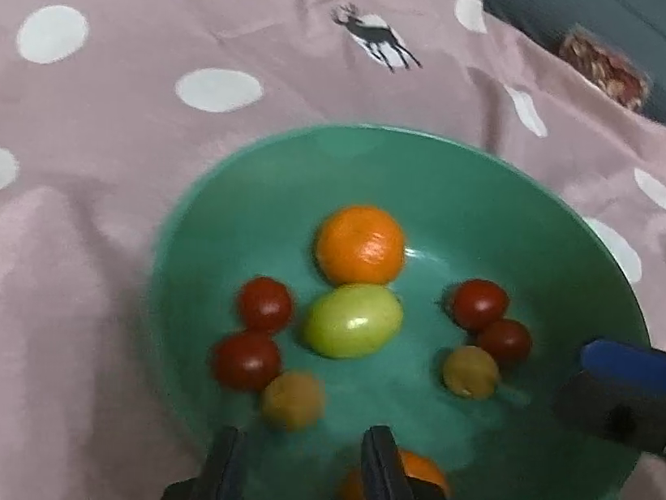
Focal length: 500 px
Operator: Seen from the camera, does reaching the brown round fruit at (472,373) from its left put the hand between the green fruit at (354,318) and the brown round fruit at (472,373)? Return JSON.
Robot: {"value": "yes"}
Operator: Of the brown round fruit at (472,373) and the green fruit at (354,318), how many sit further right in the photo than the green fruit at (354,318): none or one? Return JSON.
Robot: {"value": "one"}
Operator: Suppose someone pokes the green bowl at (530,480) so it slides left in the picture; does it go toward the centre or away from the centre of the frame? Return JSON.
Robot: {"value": "toward the centre"}
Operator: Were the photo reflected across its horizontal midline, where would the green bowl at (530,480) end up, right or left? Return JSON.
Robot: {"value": "right"}
